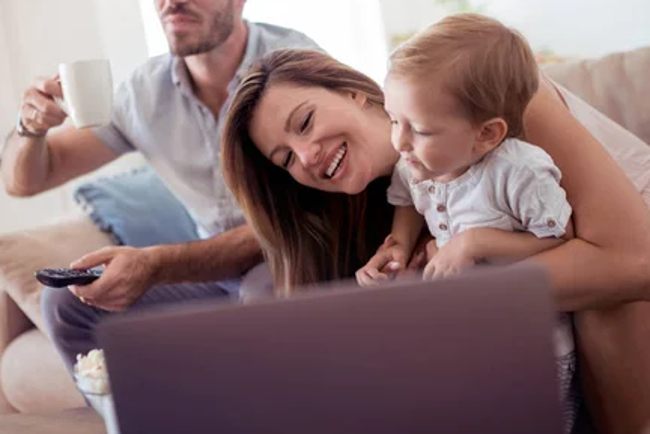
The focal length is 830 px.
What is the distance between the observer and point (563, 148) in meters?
1.13

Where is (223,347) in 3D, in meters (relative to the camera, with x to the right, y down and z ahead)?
(-0.07, 0.09, 0.56)

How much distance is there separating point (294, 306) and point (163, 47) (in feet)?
10.7

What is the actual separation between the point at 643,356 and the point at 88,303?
3.53 ft

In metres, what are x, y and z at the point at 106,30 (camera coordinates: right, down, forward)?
(-0.84, -0.72, 3.14)

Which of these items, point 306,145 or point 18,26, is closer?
point 306,145

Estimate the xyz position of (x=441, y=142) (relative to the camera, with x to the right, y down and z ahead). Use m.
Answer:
(0.15, -0.10, 1.08)

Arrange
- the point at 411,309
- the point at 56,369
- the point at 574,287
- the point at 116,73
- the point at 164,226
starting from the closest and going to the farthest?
the point at 411,309 < the point at 574,287 < the point at 56,369 < the point at 164,226 < the point at 116,73

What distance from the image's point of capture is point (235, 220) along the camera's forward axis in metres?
2.01

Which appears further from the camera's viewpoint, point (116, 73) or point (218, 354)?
point (116, 73)

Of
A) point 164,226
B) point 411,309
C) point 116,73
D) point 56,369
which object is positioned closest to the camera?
point 411,309

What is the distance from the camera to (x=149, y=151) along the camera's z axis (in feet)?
6.70

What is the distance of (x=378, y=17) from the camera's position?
540 centimetres

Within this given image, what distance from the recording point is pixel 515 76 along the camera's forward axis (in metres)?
1.07

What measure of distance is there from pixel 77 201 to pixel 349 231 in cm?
116

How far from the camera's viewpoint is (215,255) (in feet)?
5.96

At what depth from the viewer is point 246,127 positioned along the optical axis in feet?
4.56

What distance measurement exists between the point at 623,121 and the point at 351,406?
5.07 feet

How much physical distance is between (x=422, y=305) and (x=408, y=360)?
4 cm

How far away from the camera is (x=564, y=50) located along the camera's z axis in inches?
212

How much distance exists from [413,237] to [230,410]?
2.63 ft

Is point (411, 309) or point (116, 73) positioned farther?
point (116, 73)

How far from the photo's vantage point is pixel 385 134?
4.53 ft
